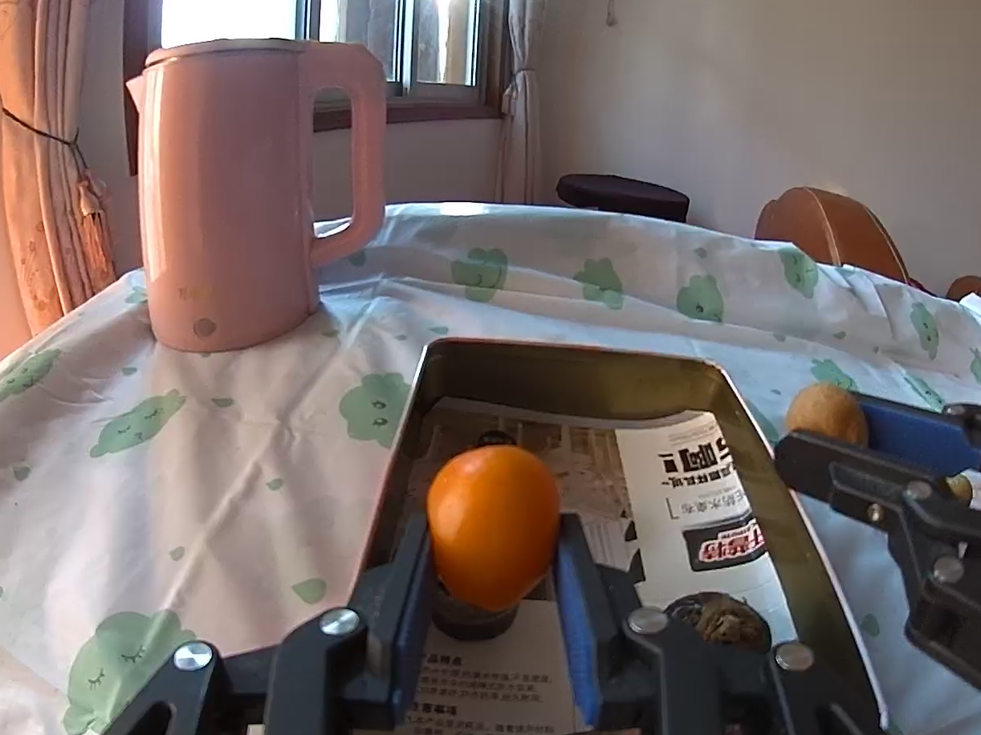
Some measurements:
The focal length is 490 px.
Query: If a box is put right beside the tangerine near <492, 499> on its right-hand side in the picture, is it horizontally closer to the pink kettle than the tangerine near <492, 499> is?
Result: No.
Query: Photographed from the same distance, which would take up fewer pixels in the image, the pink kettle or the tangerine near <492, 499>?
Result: The tangerine.
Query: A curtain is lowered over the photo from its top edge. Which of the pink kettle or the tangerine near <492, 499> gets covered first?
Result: The pink kettle.
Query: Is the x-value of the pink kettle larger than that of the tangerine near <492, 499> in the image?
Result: No.
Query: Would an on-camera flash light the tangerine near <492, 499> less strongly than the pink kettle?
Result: No.
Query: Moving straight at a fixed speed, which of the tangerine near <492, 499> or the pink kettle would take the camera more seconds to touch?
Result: The pink kettle.
